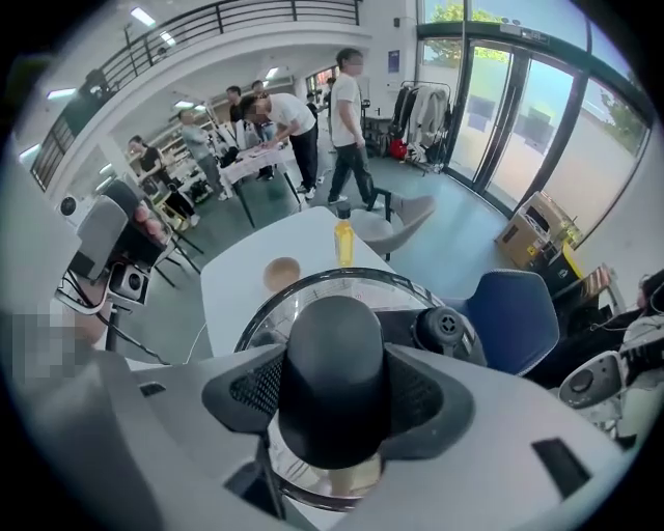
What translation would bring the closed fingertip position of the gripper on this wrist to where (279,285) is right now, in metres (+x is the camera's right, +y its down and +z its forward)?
(-0.178, -0.002, 0.379)

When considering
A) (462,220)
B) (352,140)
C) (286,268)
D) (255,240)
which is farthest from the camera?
(462,220)

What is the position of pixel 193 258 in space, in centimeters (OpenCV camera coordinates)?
(-200.2, -15.6, 173.9)

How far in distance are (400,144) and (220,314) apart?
4.259 m

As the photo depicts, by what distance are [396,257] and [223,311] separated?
154.2cm

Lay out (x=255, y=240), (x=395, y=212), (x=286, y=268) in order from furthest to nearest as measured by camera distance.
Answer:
(x=395, y=212), (x=255, y=240), (x=286, y=268)

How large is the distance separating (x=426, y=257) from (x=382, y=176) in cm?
194.0

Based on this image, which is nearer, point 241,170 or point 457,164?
point 241,170

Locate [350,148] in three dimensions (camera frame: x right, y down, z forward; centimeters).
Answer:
(12.9, -121.4, 134.3)

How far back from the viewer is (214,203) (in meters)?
2.501

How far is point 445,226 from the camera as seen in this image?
182.6 centimetres

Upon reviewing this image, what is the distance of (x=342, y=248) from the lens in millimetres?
451

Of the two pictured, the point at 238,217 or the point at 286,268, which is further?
the point at 238,217

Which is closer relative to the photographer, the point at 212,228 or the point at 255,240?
the point at 255,240

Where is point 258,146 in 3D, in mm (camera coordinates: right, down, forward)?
(-1019, -1605, 1611)

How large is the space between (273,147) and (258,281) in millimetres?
1826

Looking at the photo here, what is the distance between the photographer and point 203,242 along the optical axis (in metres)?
1.908

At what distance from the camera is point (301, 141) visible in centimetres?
167.1

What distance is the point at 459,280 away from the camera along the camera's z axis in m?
1.405

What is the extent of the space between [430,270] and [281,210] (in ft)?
6.857

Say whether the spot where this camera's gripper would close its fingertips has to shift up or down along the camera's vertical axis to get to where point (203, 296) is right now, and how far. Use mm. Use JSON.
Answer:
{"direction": "down", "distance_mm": 50}

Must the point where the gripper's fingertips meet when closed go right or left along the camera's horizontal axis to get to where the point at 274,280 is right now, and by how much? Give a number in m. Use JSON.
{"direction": "left", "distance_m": 0.198}

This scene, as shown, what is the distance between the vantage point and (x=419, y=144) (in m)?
2.550

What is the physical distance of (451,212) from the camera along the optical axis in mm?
1994

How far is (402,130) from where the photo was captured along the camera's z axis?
103.24 inches

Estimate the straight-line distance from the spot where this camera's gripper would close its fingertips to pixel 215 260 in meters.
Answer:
0.734

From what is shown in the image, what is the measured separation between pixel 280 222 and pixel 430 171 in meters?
3.501
